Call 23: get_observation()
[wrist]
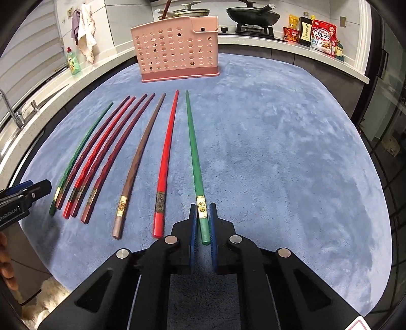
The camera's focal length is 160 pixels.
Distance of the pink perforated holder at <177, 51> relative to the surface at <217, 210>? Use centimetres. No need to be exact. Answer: 31
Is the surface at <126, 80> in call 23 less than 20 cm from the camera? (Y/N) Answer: N
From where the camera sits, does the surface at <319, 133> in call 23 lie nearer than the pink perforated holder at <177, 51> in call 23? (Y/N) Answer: Y
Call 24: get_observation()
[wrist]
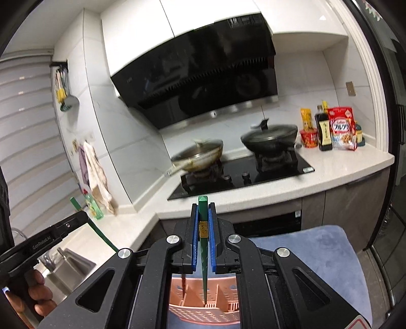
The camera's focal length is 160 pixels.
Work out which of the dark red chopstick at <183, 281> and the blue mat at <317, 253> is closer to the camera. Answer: dark red chopstick
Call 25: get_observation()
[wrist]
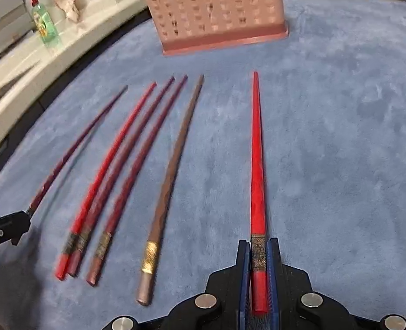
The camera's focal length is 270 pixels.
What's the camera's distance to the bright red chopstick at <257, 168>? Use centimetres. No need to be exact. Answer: 17
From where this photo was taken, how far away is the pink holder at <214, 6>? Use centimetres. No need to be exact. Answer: 31
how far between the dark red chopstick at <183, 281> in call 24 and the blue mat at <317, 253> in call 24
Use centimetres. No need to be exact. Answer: 36
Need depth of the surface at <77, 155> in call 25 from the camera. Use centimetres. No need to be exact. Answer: 28
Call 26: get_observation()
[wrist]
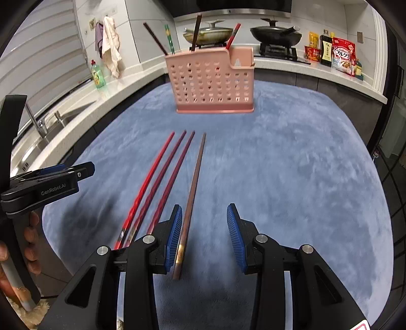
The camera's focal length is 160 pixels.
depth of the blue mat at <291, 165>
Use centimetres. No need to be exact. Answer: 21
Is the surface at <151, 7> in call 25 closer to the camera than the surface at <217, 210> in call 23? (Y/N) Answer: N
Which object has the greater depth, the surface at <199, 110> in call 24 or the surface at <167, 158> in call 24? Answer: surface at <167, 158> in call 24
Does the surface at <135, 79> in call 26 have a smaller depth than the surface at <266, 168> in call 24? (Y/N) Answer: Y
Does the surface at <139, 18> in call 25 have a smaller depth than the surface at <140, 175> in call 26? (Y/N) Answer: N
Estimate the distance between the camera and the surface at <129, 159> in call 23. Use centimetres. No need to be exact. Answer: 17
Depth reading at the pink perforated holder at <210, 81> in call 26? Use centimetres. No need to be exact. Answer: 29
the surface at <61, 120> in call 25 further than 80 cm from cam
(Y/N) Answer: N
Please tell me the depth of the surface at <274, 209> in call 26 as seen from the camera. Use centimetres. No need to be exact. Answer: 17
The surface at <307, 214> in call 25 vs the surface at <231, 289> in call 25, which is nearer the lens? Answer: surface at <231, 289> in call 25
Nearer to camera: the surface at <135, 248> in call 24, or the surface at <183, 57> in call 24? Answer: surface at <135, 248> in call 24
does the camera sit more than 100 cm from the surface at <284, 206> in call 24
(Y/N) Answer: N
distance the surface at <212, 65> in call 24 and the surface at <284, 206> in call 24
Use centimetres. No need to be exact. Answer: 74
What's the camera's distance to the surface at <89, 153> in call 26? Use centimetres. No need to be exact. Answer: 32
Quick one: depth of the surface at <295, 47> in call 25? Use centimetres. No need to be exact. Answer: 29
